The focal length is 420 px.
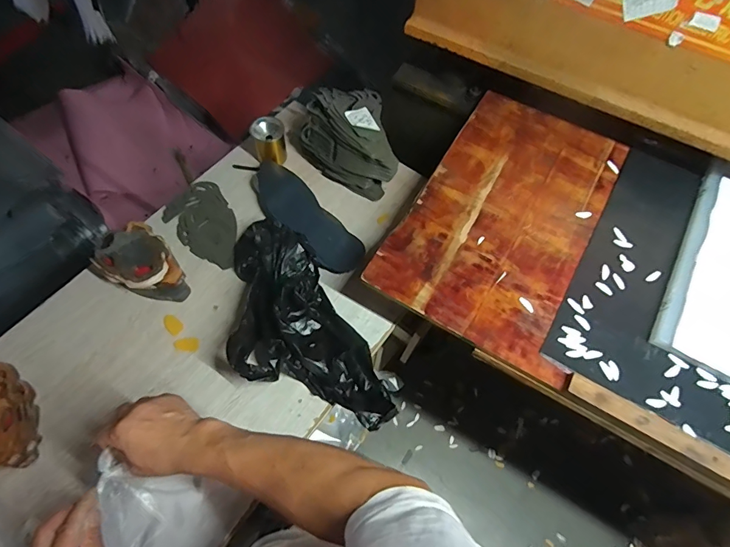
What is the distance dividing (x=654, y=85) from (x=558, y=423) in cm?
116.4

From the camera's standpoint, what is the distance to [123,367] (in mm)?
767

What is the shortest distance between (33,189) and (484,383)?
152.6 centimetres

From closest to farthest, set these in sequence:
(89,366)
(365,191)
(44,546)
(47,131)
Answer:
(44,546) → (89,366) → (365,191) → (47,131)

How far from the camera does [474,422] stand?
1511mm

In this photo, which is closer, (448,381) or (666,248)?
(666,248)

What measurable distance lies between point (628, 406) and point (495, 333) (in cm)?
21.2

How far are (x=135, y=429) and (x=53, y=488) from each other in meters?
0.389

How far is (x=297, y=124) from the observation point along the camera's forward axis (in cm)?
104.5

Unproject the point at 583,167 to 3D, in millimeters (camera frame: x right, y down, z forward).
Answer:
(447, -217, 859)

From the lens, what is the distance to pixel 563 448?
4.947 ft

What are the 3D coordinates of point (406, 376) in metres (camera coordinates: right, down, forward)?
(0.146, 0.365, 1.475)

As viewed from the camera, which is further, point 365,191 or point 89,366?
point 365,191

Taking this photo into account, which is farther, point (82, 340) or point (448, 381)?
point (448, 381)

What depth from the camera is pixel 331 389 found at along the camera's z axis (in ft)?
2.462

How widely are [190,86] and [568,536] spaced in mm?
2138

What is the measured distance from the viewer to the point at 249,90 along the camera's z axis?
171.9 centimetres

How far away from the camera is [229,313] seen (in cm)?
83.2

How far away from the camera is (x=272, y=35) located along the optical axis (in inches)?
66.10

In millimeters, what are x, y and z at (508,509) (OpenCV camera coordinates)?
(472, 772, 1371)

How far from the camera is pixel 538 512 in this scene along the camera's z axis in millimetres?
1369

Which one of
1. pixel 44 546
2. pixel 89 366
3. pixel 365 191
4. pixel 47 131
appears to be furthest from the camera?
pixel 47 131

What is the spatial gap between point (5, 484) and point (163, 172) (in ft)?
4.197
